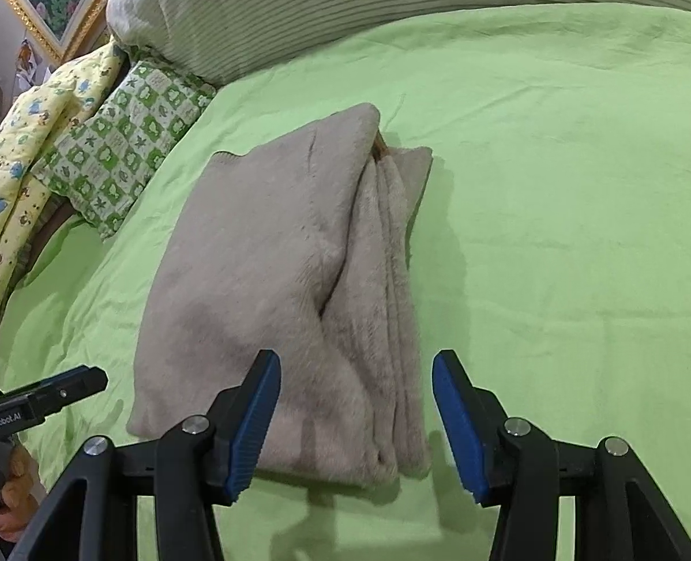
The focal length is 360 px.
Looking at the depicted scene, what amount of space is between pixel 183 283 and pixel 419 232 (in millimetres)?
175

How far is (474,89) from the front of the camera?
28.0cm

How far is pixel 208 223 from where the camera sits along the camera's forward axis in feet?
0.923

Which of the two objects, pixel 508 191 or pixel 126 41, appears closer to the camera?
pixel 508 191

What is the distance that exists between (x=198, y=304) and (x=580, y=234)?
0.247 meters

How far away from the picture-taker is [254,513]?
0.190 metres

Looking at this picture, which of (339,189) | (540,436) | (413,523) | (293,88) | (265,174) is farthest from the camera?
(293,88)

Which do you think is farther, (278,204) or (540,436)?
(278,204)

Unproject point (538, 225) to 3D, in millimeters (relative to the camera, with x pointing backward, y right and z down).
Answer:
(-203, 124, -34)

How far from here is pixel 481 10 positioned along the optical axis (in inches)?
11.53

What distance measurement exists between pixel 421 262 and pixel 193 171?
38.5 cm

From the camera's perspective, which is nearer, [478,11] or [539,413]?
[539,413]

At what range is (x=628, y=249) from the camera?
0.166m

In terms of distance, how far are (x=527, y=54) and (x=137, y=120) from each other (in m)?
0.615

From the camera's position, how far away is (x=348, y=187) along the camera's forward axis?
0.681ft

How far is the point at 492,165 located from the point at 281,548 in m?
0.300

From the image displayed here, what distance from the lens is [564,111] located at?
0.747ft

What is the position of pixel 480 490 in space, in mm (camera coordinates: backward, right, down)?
(-65, 29, 47)

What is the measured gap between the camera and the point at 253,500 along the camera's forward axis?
19.5 centimetres

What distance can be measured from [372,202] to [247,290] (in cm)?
8.9

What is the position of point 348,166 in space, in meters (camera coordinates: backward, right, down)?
(-0.216, 0.001, -0.072)

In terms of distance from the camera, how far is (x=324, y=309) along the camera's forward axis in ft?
0.597

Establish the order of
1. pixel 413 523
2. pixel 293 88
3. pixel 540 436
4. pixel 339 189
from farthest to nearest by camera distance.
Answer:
pixel 293 88, pixel 339 189, pixel 413 523, pixel 540 436
